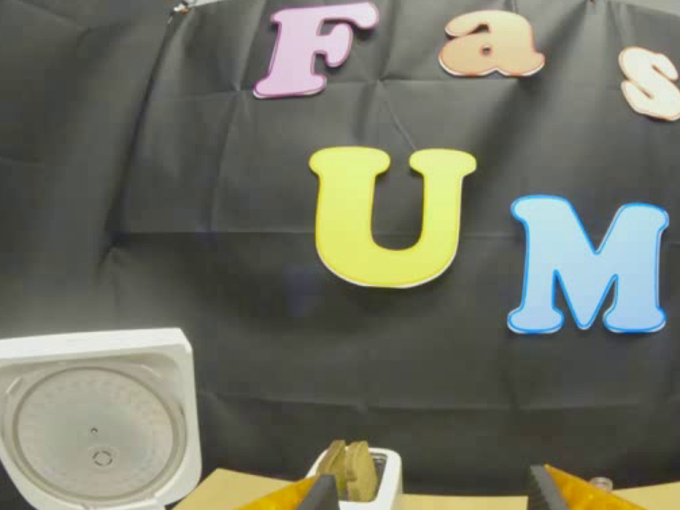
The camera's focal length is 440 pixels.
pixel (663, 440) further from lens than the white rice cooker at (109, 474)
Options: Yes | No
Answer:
Yes
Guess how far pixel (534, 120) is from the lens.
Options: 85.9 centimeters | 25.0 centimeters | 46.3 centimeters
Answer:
85.9 centimeters
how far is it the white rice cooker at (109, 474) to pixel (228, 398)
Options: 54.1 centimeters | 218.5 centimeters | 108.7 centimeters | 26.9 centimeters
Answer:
54.1 centimeters
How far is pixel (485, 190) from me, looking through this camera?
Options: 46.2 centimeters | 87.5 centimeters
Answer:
87.5 centimeters
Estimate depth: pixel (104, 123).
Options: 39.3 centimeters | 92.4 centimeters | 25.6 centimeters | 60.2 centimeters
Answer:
92.4 centimeters
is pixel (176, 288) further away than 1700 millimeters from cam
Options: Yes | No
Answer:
No
